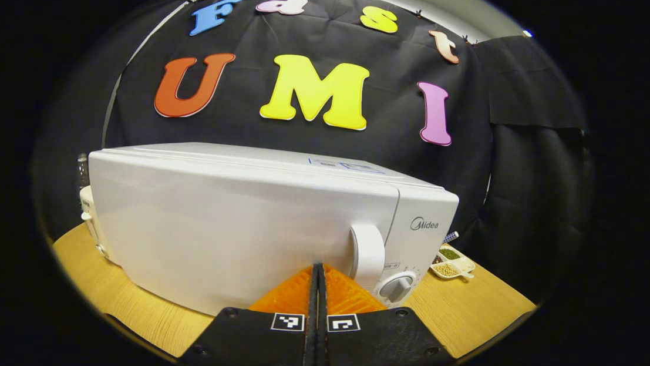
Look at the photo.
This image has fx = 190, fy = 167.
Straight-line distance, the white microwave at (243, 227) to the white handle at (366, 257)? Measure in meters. About 0.089 meters, straight-line.
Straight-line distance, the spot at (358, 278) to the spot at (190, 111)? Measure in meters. About 0.664 meters, straight-line.
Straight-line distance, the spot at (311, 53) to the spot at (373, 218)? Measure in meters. About 0.667 meters, straight-line.
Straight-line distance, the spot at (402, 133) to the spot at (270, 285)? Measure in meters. About 0.615 meters, straight-line.
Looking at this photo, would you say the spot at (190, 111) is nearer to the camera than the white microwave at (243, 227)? Nope.
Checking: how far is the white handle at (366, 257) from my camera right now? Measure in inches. Its depth is about 4.5 inches.
